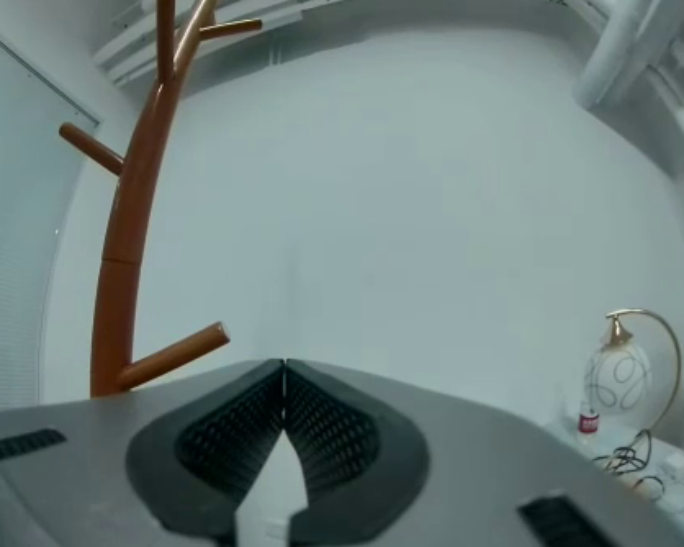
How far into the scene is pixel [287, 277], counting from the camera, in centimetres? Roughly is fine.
around 81 centimetres
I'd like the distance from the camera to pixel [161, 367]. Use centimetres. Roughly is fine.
around 14 centimetres
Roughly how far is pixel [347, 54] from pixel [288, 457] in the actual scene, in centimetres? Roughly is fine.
around 170 centimetres
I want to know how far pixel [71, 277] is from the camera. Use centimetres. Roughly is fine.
around 73 centimetres
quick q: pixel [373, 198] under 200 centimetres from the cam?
yes
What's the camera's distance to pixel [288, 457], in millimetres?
around 709 millimetres
